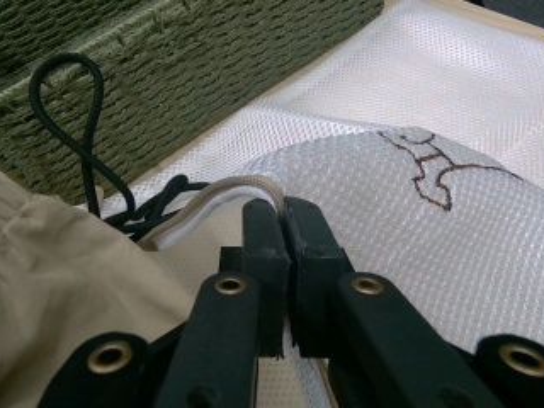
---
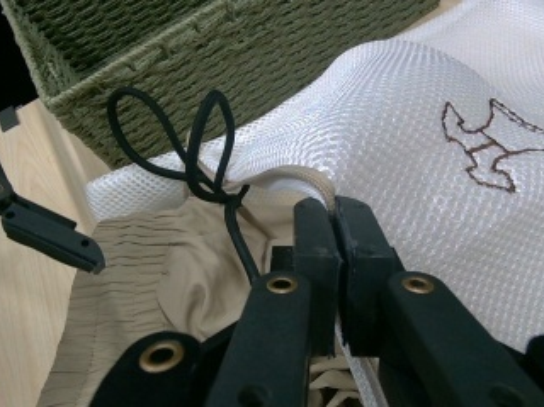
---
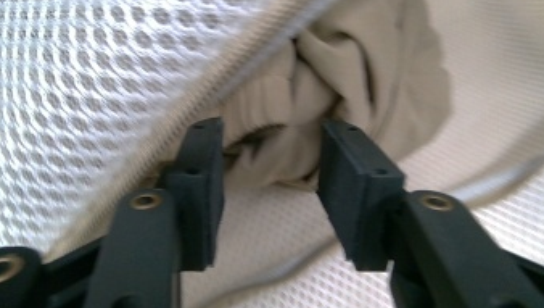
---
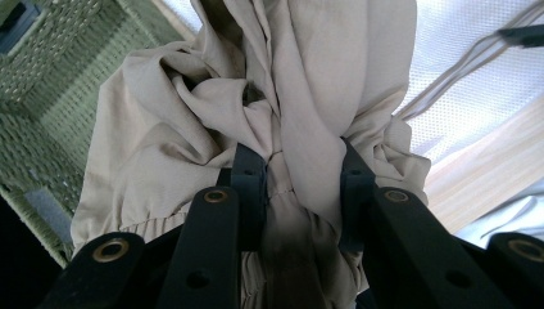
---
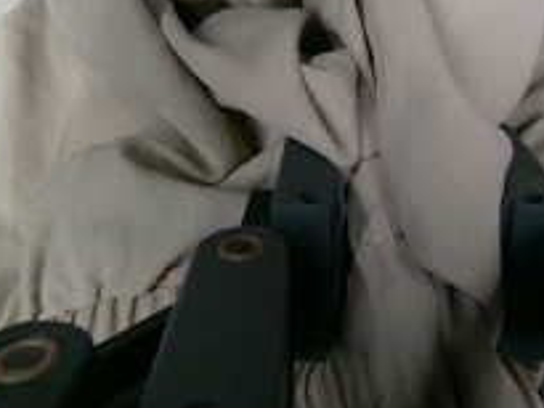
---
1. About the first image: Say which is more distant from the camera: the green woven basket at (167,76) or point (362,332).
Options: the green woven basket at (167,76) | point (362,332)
the green woven basket at (167,76)
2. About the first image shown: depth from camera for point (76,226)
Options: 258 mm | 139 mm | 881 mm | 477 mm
139 mm
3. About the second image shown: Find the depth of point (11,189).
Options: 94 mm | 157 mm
157 mm
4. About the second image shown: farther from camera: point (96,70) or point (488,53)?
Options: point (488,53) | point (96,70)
point (96,70)
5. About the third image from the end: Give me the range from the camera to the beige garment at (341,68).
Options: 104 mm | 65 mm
104 mm
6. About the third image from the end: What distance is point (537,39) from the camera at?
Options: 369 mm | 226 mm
226 mm
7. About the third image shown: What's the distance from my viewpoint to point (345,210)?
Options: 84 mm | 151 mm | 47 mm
84 mm
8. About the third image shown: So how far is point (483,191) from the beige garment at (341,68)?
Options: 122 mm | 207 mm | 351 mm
122 mm
